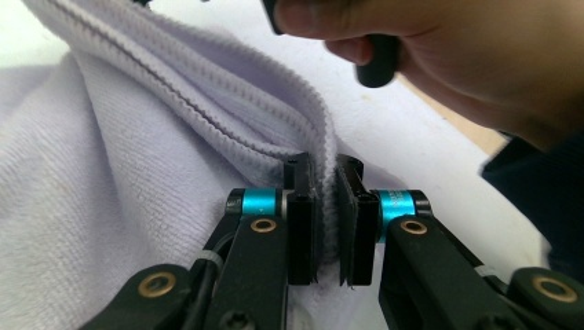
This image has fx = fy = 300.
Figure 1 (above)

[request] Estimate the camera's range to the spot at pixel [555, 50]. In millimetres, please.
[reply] 102 millimeters
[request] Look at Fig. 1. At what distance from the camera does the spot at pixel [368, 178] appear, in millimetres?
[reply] 212 millimeters
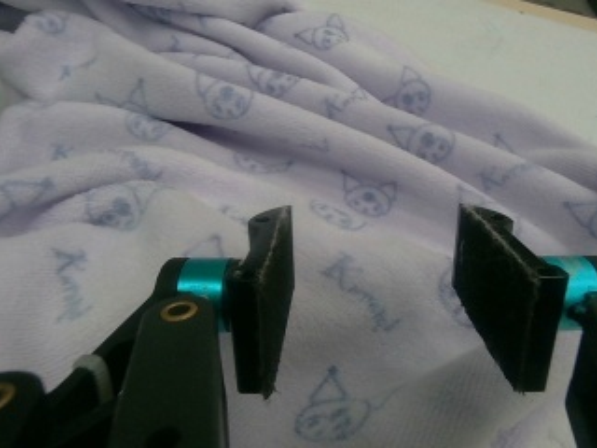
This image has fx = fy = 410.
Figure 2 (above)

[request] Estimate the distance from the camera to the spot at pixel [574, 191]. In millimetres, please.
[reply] 153 millimeters
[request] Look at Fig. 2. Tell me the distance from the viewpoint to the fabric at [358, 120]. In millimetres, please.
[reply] 181 millimeters
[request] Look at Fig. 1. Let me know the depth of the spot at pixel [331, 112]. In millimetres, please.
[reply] 237 millimeters
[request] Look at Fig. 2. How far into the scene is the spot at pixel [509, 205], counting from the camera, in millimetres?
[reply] 164 millimeters
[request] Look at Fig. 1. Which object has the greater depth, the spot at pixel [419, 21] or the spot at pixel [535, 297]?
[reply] The spot at pixel [419, 21]
